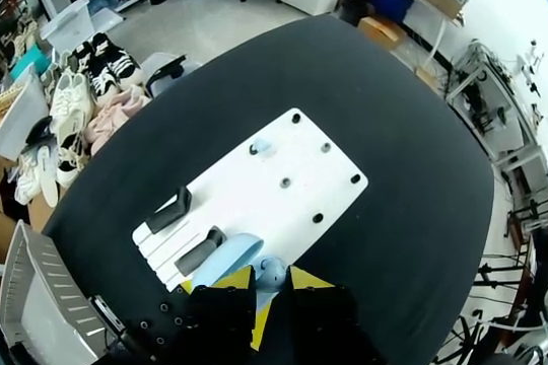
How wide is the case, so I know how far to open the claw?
Somewhere near 1.5 cm.

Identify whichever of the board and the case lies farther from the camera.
Farther: the board

